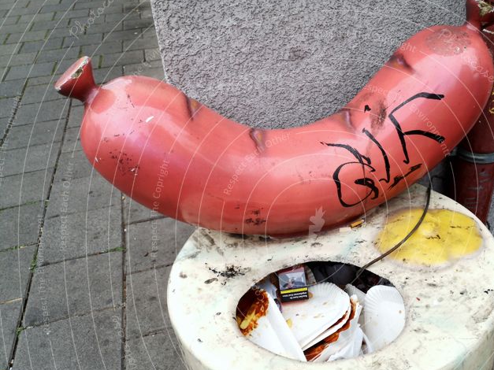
Which has the larger depth value, the gray paving stone at x=66, y=359 or the white paper plate at x=275, y=333?
Answer: The gray paving stone lies farther out.
I'm wondering how far pixel x=155, y=173 is from the white paper plate at x=275, y=333.
Answer: roughly 285mm
Camera-to-pixel x=155, y=173 range?
Answer: I'd estimate 1050mm.
